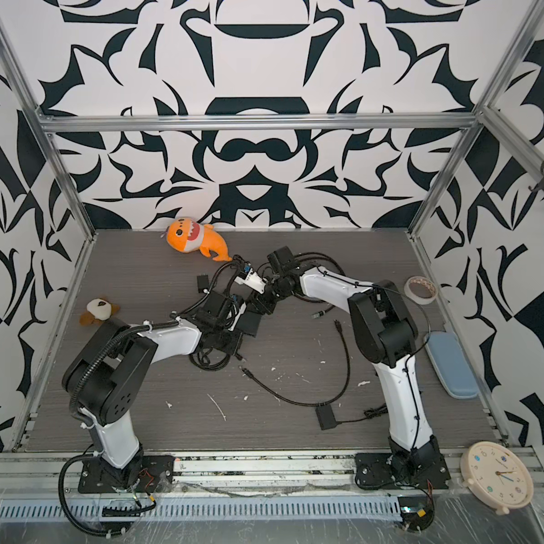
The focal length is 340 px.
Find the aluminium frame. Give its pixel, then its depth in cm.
(46, 124), 95.4 cm
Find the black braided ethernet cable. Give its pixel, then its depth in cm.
(346, 370), 91.6 cm
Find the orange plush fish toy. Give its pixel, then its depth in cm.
(183, 235), 110.9 cm
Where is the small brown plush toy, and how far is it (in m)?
(98, 309), 0.998 m
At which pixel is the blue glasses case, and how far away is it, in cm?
(451, 365), 89.9 cm
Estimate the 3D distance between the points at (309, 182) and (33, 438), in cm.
105.0
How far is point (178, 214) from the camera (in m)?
1.240
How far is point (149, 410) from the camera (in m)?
0.828
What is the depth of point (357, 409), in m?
0.842
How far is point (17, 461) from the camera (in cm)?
78.2
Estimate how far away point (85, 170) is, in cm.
108.6
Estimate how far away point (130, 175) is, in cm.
111.2
